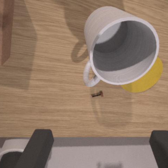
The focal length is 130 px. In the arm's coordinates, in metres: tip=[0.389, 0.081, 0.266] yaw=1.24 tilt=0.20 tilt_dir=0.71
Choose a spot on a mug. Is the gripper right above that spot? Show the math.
Mug: pixel (118, 47)
Spot straight below the gripper: (84, 42)
Error right in the picture ~ 0.064 m
Error up in the picture ~ -0.011 m
Picture right, in the arm's axes = (cos(yaw), sin(yaw)) = (cos(1.24), sin(1.24)) = (0.325, 0.946)
Picture up, in the arm's axes = (-sin(yaw), cos(yaw)) = (-0.946, 0.325)
Move = error right * picture right + error up * picture up = 0.064 * (0.325, 0.946) + (-0.011) * (-0.946, 0.325) = (0.031, 0.057) m
Goal = tip + move = (0.389, 0.081) + (0.031, 0.057) = (0.420, 0.138) m
Distance to move = sqrt(0.031**2 + 0.057**2) = 0.065 m
Lined up (within 0.02 m)? 0.065 >= 0.02, so no
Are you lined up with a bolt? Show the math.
Bolt: pixel (98, 95)
Spot straight below the gripper: (84, 42)
Error right in the picture ~ 0.024 m
Error up in the picture ~ -0.121 m
Picture right, in the arm's axes = (cos(yaw), sin(yaw)) = (cos(1.24), sin(1.24)) = (0.325, 0.946)
Picture up, in the arm's axes = (-sin(yaw), cos(yaw)) = (-0.946, 0.325)
Move = error right * picture right + error up * picture up = 0.024 * (0.325, 0.946) + (-0.121) * (-0.946, 0.325) = (0.122, -0.017) m
Goal = tip + move = (0.389, 0.081) + (0.122, -0.017) = (0.511, 0.064) m
Distance to move = sqrt(0.122**2 + (-0.017)**2) = 0.123 m
Lined up (within 0.02 m)? 0.123 >= 0.02, so no
